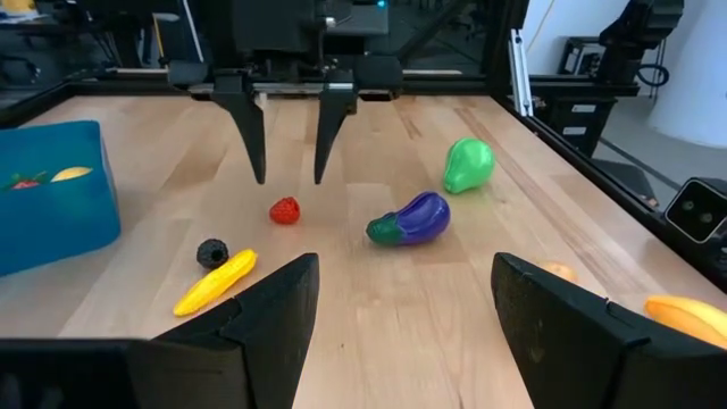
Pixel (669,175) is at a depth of 85.4 in.
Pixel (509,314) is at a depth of 3.7 in.
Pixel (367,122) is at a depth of 21.2 in.
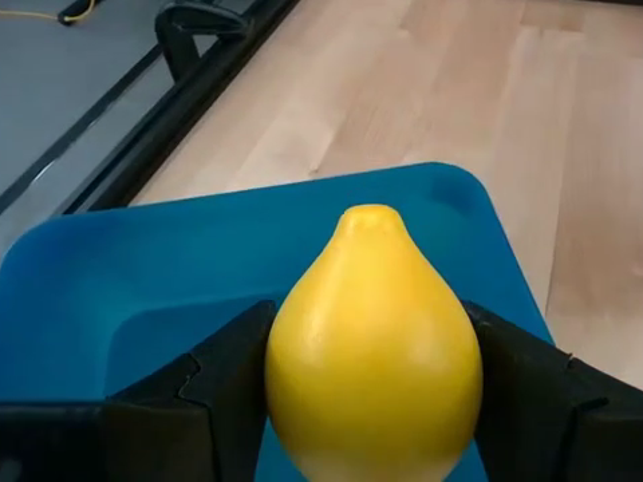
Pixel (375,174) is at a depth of 6.8 in.
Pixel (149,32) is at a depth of 82.1 in.
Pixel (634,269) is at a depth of 8.3 in.
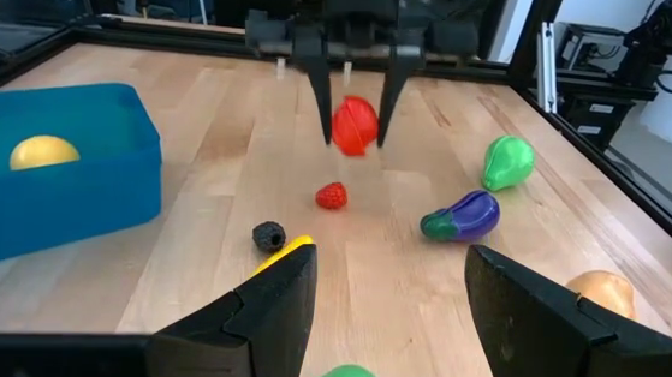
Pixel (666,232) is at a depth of 14.6 in.
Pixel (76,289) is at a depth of 9.8 in.
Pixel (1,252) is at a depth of 10.1 in.
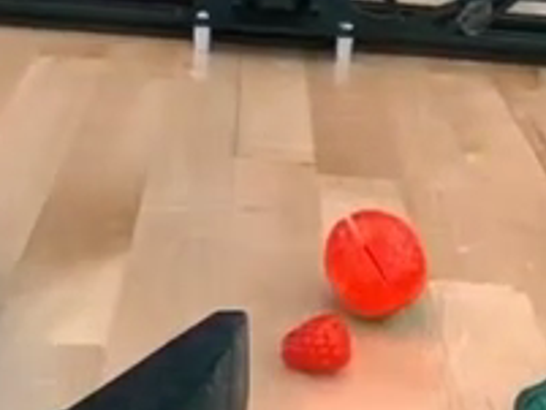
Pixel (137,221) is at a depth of 17.3 in.
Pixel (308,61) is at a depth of 25.4 in.
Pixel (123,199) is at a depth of 18.0 in.
